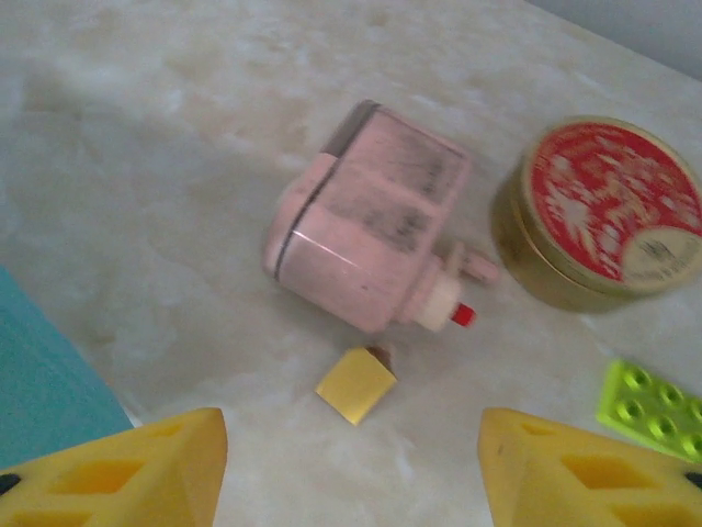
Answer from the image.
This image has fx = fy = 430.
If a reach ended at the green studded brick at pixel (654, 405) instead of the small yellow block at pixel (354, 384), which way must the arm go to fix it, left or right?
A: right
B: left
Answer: B
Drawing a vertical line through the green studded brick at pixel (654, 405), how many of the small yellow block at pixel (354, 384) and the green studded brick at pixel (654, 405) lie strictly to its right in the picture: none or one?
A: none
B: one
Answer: A
